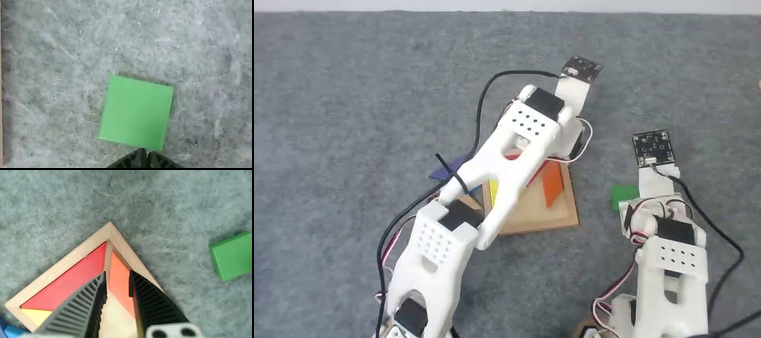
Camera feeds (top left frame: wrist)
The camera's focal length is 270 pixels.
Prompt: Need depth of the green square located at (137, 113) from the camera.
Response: 15.0 centimetres.

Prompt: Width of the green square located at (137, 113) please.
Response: 3.6 centimetres.

